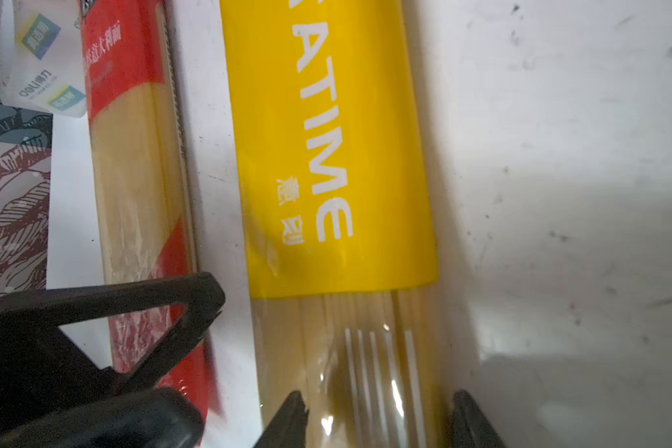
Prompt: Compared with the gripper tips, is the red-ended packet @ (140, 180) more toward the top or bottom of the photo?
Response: top

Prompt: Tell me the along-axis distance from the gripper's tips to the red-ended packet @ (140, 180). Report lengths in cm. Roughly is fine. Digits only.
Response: 12

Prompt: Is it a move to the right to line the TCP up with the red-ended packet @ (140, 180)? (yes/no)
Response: no

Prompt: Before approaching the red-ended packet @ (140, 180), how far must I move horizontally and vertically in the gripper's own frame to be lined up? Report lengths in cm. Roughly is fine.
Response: left 13 / up 2

